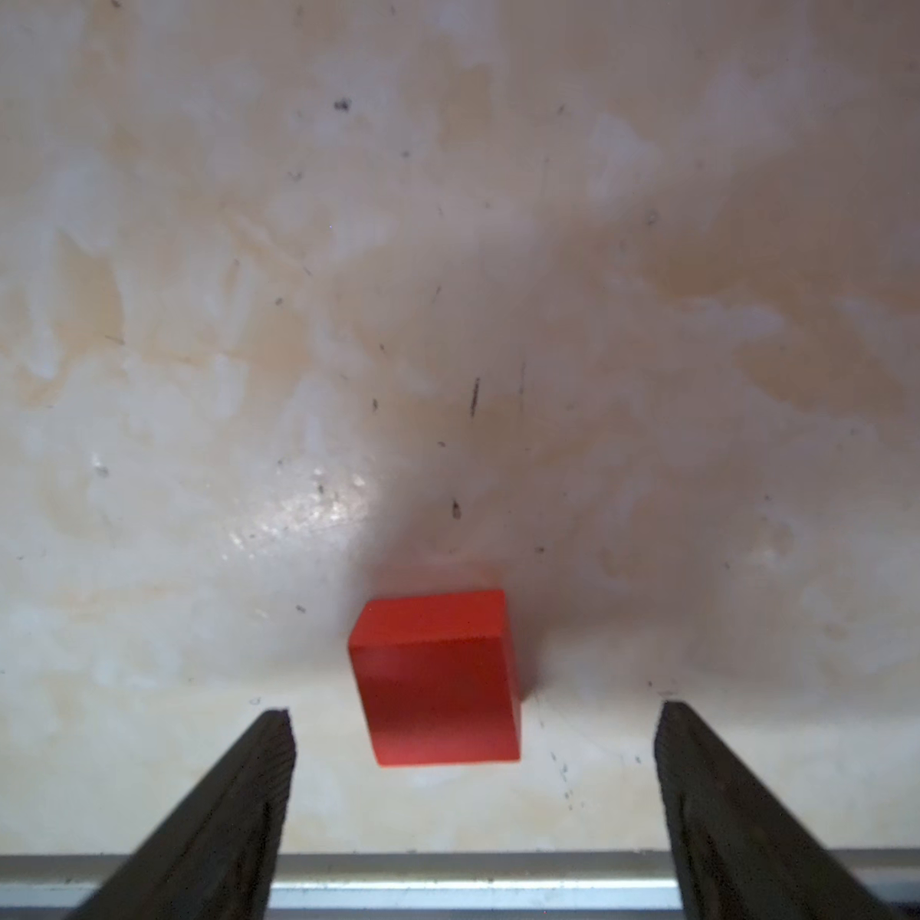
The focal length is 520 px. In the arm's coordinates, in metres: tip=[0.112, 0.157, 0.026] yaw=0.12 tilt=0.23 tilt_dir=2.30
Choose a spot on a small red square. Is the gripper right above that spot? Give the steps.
Small red square: at (427, 646)
Going straight down, the gripper lands at: (468, 716)
Error right in the image ≈ -0.008 m
Error up in the image ≈ 0.014 m
Image right, in the arm's axes = (cos(yaw), sin(yaw)) = (cos(0.12), sin(0.12)) = (0.993, 0.120)
Image up, in the arm's axes = (-sin(yaw), cos(yaw)) = (-0.120, 0.993)
Move = error right · image right + error up · image up = -0.008 · (0.993, 0.120) + 0.014 · (-0.120, 0.993) = (-0.010, 0.013) m
Target = tip + move = (0.112, 0.157) + (-0.010, 0.013) = (0.102, 0.170) m
Length of the move = √((-0.010)² + 0.013²) = 0.016 m
Lined up (within 0.02 m)? 0.016 < 0.02, so yes
